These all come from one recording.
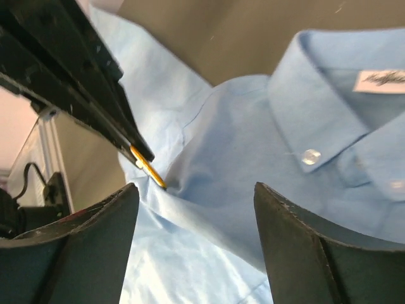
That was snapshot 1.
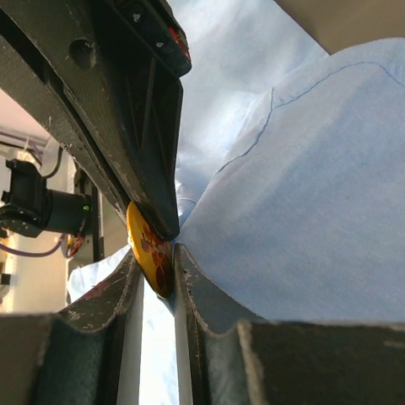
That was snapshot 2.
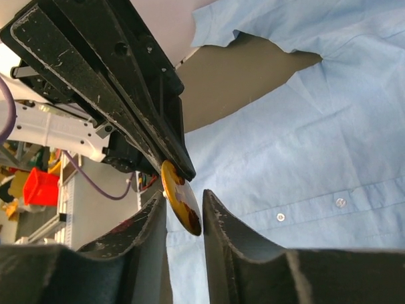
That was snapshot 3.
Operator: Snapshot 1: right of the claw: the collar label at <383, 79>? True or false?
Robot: True
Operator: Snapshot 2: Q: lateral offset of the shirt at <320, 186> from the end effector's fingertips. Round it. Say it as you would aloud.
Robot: Right by ten centimetres
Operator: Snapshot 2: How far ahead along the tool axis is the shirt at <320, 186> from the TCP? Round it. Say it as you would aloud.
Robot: Six centimetres
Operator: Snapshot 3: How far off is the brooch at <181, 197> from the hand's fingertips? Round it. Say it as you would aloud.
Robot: Two centimetres
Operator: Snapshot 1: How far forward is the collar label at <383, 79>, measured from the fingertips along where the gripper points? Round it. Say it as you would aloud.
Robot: Seven centimetres
